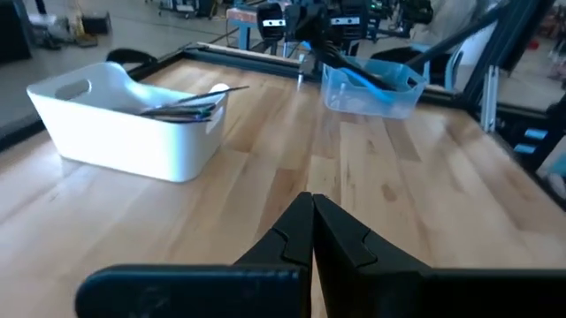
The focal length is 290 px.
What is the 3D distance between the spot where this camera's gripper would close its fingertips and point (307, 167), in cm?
27.3

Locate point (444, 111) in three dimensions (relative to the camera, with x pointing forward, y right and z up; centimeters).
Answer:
(59.5, 33.3, 10.4)

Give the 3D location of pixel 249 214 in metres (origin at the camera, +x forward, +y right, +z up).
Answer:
(0.302, -0.037, -0.056)

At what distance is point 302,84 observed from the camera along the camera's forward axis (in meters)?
0.634

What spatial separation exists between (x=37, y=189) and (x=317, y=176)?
310 mm

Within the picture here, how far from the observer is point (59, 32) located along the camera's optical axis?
3089mm

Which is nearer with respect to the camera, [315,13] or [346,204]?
[346,204]

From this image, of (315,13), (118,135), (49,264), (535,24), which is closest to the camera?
(49,264)

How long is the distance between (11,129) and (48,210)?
16.2 centimetres

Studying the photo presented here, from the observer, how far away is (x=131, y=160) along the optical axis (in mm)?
327

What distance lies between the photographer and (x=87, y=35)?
3324mm

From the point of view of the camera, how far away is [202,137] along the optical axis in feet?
1.083

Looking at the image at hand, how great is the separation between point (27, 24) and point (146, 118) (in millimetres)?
3694

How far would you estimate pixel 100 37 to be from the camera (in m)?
3.325

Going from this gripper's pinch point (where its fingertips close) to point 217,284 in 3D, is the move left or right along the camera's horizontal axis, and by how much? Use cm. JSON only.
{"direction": "left", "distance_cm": 1.8}

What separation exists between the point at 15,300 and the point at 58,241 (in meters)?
0.053

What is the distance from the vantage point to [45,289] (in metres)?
0.216

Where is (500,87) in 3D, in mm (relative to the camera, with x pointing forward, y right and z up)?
(713, 543, 185)

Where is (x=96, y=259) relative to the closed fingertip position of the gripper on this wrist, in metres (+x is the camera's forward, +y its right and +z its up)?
(0.132, -0.170, -0.064)

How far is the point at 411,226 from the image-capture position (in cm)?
31.0

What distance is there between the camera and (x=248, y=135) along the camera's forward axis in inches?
16.97

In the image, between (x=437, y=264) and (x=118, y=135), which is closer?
(x=437, y=264)

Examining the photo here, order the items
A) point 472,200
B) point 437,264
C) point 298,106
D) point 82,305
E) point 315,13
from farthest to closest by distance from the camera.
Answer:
point 298,106 > point 315,13 > point 472,200 > point 437,264 > point 82,305

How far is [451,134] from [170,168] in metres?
0.467

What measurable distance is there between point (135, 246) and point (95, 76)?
26.9 cm

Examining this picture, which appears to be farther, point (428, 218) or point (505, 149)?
point (505, 149)

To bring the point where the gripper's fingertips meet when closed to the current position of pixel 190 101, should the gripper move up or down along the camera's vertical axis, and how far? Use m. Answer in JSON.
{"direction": "up", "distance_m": 0.101}
